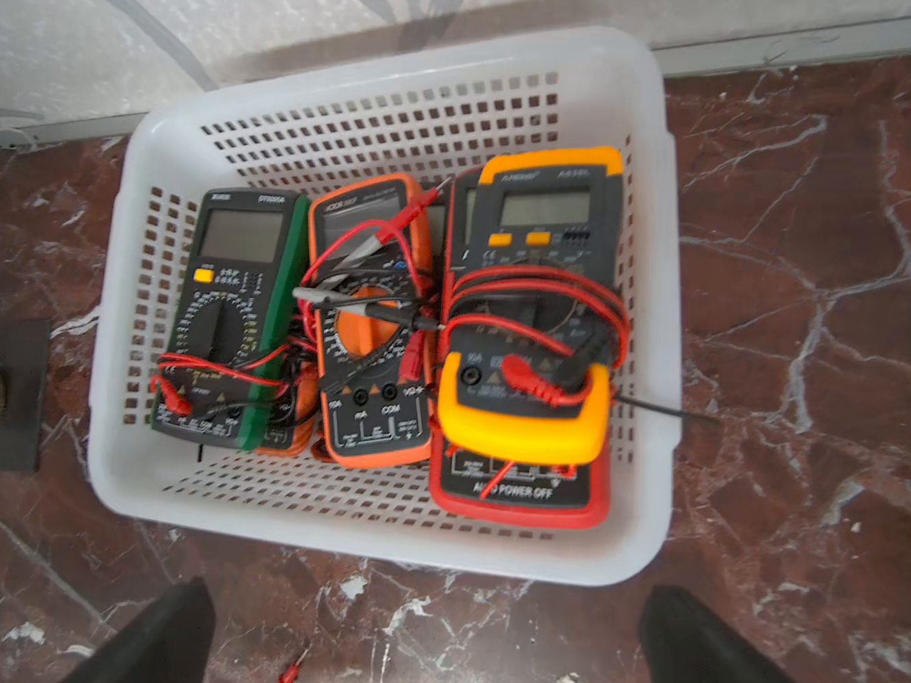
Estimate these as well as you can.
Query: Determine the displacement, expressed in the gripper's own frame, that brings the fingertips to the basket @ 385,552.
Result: 2.0 centimetres left, 11.0 centimetres down, 10.6 centimetres forward.
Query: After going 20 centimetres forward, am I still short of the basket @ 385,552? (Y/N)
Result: N.
